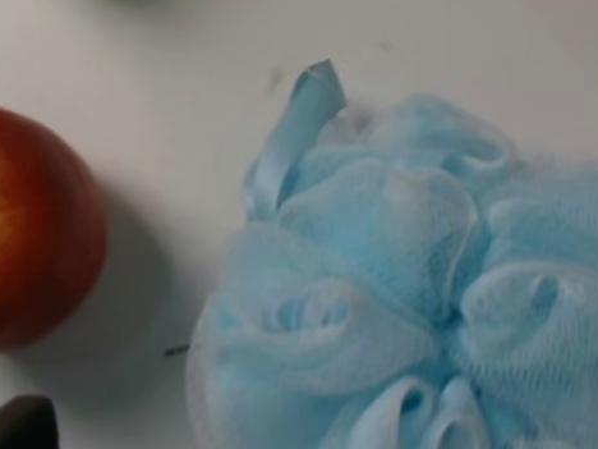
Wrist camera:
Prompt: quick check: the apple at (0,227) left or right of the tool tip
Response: left

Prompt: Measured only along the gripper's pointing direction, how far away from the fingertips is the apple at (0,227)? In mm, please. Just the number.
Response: 95

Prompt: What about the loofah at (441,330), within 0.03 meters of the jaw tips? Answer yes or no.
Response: no

